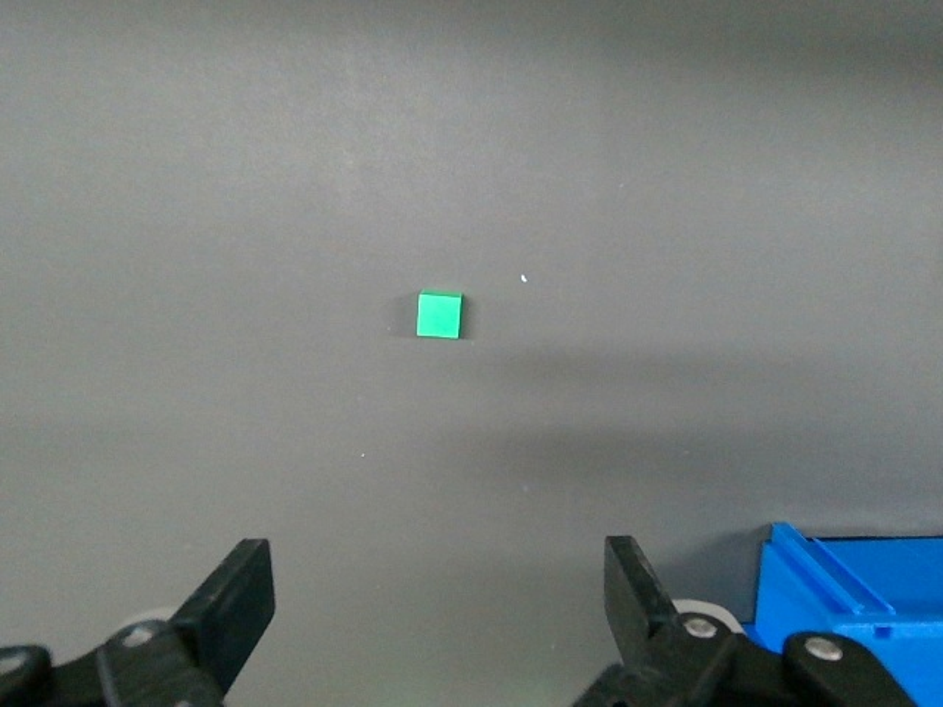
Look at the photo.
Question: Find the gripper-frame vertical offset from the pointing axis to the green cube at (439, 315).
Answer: up 7.1 cm

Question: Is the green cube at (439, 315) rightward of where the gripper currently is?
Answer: no

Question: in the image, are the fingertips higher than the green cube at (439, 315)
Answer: no

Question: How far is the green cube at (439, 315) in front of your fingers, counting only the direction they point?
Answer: 33.3 cm

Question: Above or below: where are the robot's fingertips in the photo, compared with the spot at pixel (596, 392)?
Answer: below

